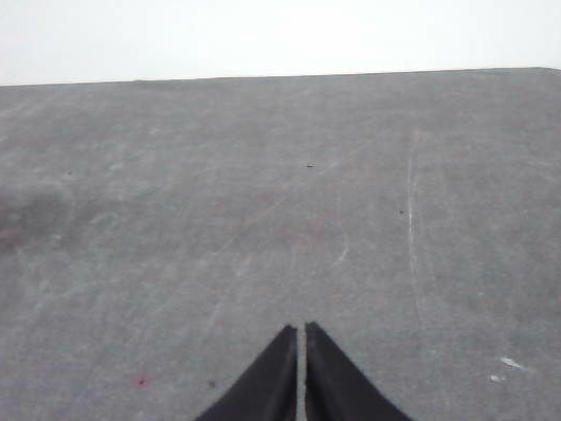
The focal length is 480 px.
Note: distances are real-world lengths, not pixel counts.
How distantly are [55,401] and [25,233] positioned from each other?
0.178 metres

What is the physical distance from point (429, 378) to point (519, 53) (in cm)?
60.8

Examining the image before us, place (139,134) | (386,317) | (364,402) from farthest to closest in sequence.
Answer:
(139,134)
(386,317)
(364,402)

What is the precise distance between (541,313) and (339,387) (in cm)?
23.9

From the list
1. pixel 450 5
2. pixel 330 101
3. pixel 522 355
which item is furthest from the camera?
pixel 450 5

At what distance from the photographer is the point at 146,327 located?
0.286 m

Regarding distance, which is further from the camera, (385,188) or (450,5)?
(450,5)

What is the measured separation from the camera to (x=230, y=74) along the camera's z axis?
2.347ft

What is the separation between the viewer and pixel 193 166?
1.537 ft

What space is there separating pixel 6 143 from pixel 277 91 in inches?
12.85

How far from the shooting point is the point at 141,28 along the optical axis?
684 mm

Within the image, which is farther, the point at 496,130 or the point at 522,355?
the point at 496,130

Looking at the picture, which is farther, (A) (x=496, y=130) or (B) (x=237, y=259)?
(A) (x=496, y=130)

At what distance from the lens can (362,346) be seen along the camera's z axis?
0.263m

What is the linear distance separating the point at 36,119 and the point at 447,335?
21.41 inches

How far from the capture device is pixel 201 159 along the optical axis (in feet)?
1.582

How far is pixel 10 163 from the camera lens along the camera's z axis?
19.39 inches

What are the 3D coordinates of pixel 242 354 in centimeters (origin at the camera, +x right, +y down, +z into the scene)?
(-2.1, 8.0, 26.3)

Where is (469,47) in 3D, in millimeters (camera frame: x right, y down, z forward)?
(271, -234, 686)

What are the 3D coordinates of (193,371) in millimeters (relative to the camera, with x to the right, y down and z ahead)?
(-47, 86, 256)

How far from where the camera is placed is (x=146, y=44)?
2.284 ft

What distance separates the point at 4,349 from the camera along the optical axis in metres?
0.277

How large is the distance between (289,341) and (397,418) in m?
0.038
